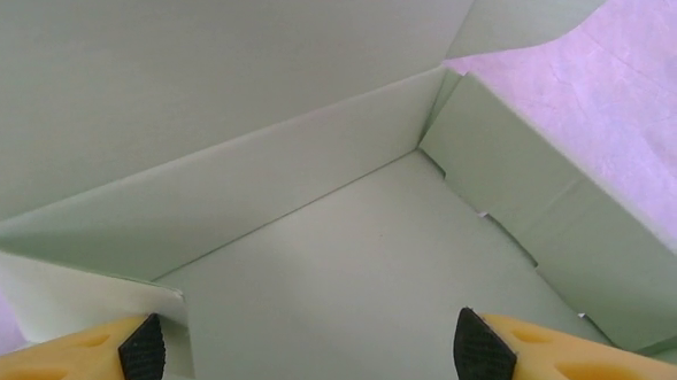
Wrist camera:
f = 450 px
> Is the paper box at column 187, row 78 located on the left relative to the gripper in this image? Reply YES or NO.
YES
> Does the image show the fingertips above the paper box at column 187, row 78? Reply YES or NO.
NO
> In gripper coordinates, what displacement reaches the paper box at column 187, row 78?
left 2.5 cm, up 4.8 cm, forward 2.3 cm
